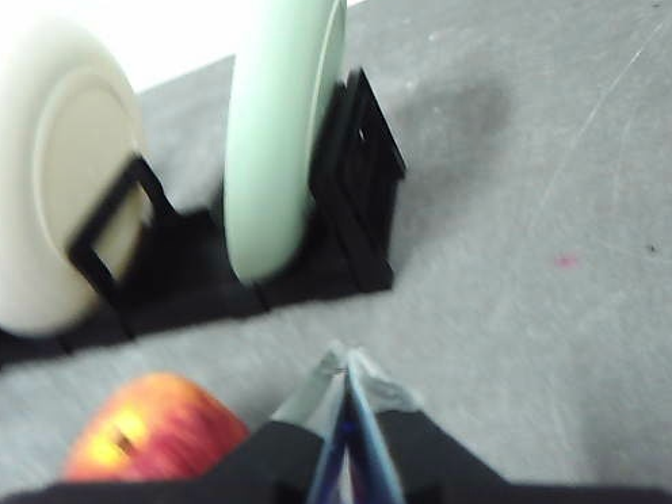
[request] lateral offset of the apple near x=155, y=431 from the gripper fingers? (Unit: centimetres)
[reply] My estimate is 7.3 cm left.
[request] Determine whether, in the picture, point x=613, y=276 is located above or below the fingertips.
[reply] Point x=613, y=276 appears above the fingertips in the picture.
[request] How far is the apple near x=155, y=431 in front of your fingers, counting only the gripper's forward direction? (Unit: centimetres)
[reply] 7.8 cm more.
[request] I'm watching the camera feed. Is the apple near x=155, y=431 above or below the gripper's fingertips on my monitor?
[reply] The apple near x=155, y=431 appears below the gripper's fingertips in the image.
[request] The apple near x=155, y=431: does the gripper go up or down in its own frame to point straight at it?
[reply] You'd move down.
